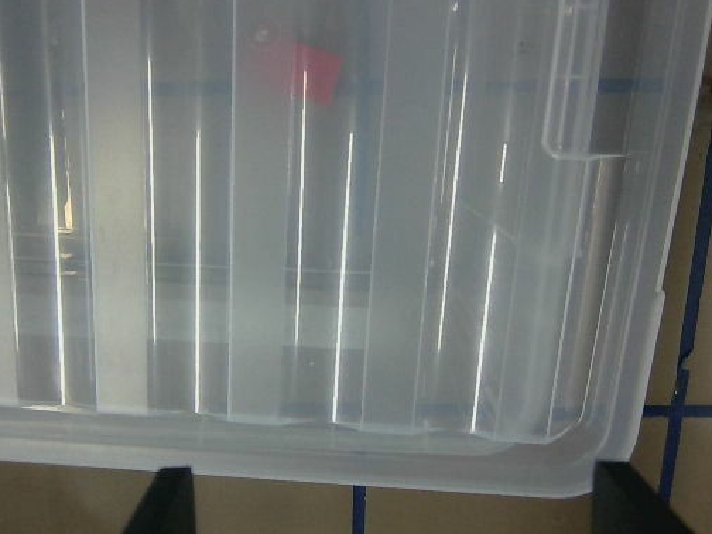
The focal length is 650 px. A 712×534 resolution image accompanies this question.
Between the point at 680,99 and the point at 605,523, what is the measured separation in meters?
0.217

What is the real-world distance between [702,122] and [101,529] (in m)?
0.544

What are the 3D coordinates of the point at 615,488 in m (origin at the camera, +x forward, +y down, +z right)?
(0.135, 0.045, 0.053)

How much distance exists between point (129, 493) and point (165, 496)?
17.12 inches

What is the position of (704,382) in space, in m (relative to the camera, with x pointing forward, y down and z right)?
(0.494, 0.086, 0.260)

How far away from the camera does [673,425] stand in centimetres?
50.5

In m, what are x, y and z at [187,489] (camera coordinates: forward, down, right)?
(0.140, 0.047, -0.036)

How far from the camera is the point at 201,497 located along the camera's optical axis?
0.526 metres

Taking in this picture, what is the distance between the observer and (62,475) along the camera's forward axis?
20.31 inches

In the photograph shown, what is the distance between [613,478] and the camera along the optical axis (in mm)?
138

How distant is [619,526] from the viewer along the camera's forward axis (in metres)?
0.135

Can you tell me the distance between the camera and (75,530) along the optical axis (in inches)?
20.92

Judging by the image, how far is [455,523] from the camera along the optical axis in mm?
533

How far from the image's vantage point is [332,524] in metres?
0.534

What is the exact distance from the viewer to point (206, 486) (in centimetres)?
52.3
